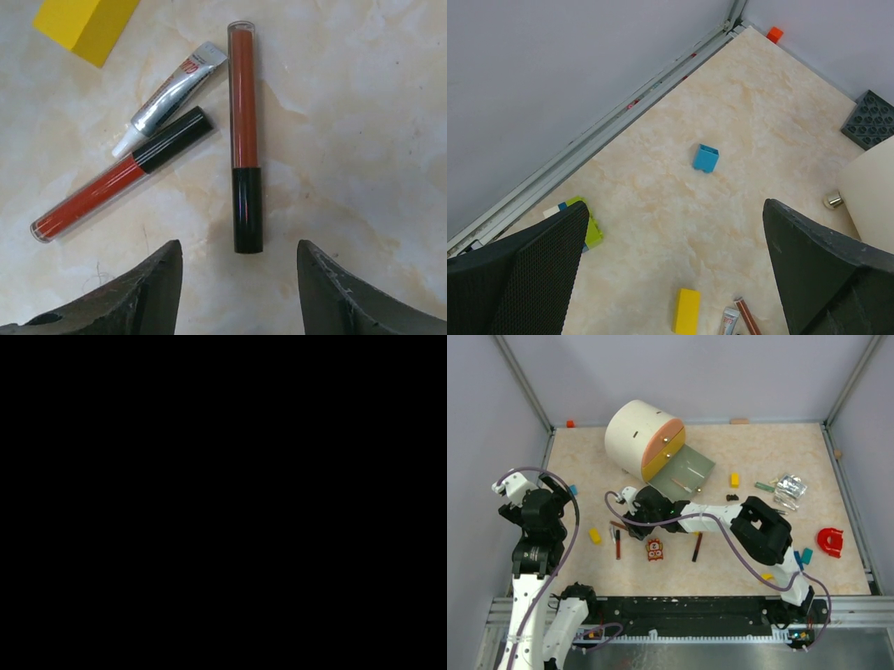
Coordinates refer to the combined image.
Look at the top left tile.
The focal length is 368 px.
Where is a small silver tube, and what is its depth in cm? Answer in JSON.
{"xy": [166, 95], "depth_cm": 17.0}
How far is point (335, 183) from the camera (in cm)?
16.8
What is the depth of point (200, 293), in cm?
17.9
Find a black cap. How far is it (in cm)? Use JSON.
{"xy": [175, 139], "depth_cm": 16.9}
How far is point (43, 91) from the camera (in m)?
0.19
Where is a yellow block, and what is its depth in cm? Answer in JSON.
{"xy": [86, 20], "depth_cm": 16.1}
